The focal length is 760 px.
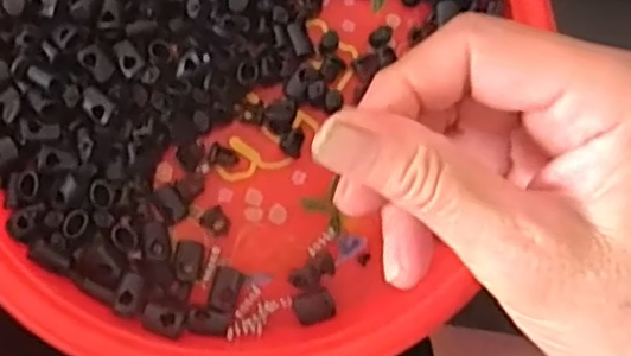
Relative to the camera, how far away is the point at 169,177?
0.296 meters

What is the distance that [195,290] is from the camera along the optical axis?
0.290 metres

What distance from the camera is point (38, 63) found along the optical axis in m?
0.282

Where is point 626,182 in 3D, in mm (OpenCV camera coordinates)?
(71, 0, 185)

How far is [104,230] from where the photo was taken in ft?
0.921

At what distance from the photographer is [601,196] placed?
0.188 m

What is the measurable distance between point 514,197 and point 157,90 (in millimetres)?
152

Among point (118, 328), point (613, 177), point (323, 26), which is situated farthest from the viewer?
point (323, 26)

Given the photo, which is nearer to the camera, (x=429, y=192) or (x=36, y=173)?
(x=429, y=192)

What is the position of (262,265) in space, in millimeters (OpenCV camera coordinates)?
(-21, 32, 295)

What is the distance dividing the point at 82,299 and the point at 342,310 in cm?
9.5

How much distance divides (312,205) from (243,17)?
7.9 centimetres

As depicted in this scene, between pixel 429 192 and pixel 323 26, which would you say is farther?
pixel 323 26

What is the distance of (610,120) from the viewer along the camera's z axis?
0.611 ft

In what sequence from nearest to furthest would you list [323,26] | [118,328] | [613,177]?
[613,177] → [118,328] → [323,26]

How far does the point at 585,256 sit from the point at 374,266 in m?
0.118

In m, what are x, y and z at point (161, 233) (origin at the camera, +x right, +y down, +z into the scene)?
(-0.058, 0.021, 0.289)

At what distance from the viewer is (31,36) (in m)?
0.279

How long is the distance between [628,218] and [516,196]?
24 millimetres

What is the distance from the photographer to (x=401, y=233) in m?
0.218

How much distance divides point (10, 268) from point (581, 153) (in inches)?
7.54

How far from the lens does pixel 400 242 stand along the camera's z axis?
21.8 cm
